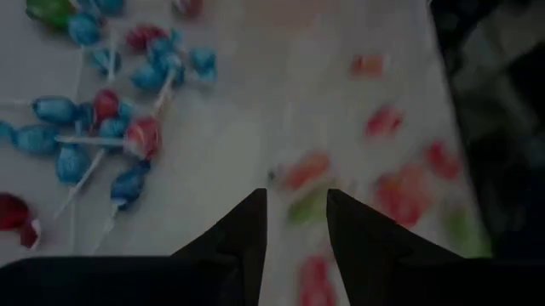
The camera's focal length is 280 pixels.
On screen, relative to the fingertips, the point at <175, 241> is lower.
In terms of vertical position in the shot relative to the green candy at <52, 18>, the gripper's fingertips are further down.
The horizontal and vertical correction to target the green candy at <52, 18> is 189 millimetres left and 84 millimetres up.
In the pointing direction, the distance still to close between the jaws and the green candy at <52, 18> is 147 millimetres.
